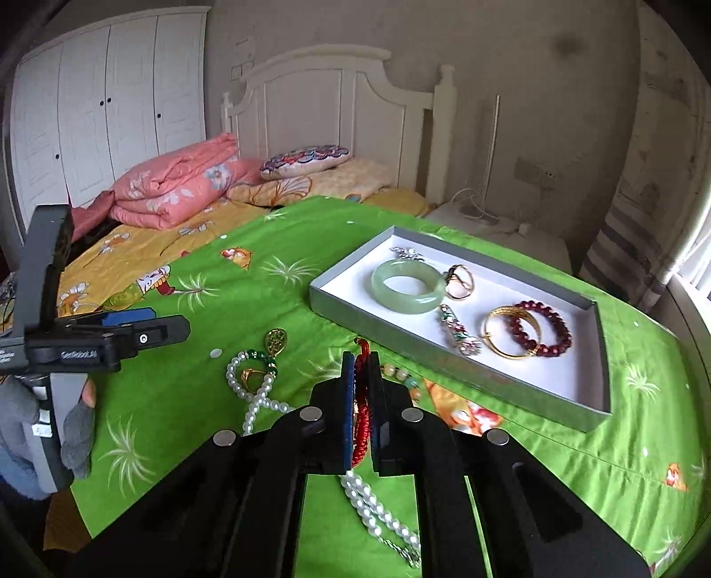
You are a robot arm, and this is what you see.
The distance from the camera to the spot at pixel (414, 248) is 35 centimeters.
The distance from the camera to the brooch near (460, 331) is 23 centimeters.
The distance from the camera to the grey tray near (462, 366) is 19 centimeters.
